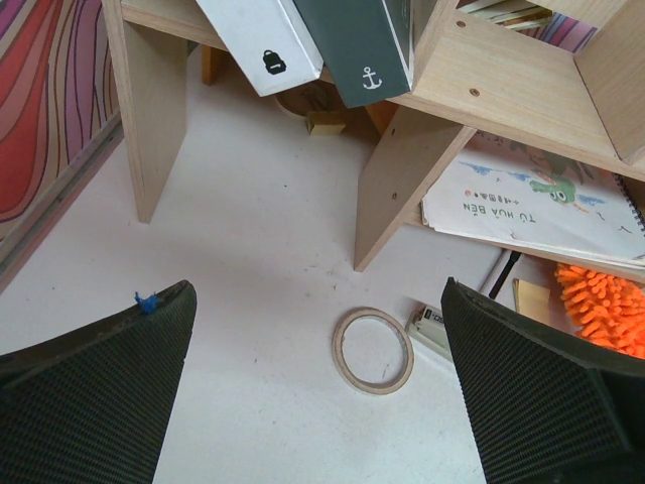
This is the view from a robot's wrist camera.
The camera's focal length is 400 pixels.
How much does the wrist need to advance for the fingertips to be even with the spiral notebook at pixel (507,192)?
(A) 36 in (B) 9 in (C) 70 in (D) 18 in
B
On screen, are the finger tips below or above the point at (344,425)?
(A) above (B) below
A
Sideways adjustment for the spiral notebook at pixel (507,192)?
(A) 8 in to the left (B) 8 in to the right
B
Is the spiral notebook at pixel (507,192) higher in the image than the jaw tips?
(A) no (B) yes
B
